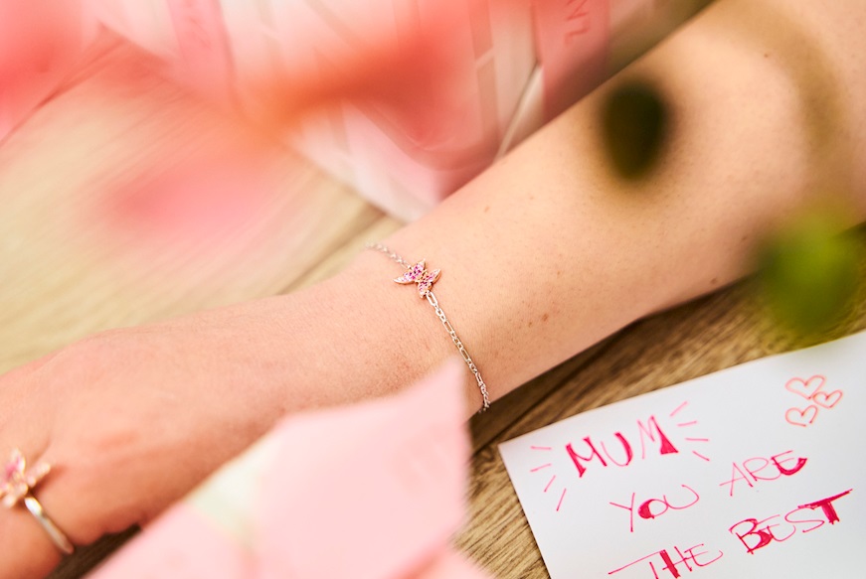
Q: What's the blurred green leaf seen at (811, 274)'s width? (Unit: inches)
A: 1.1 in
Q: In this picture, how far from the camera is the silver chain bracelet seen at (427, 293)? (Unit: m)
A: 0.284 m
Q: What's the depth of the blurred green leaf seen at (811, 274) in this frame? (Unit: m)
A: 0.302 m
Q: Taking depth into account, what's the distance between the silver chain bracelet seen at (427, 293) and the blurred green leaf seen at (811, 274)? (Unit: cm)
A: 10.9 cm
